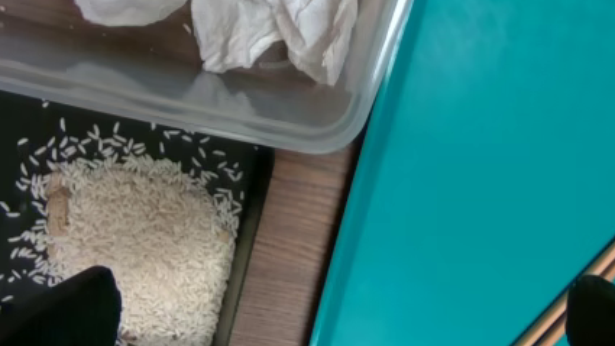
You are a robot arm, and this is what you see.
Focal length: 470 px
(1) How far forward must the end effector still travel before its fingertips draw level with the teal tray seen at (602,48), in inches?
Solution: 8.2 inches
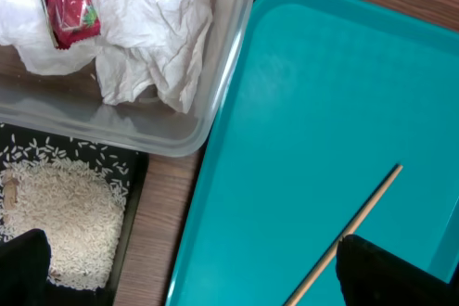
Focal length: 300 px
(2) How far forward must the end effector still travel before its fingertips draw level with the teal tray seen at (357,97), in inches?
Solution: 8.2 inches
